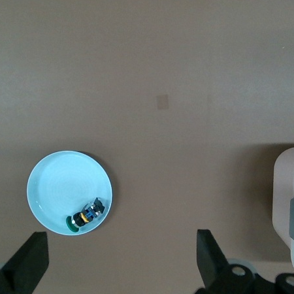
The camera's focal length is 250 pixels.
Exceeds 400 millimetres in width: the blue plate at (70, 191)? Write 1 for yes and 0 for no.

0

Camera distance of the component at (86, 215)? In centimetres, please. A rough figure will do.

52 centimetres

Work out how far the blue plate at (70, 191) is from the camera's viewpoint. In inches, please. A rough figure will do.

22 inches

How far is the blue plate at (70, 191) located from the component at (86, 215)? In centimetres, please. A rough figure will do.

7 centimetres

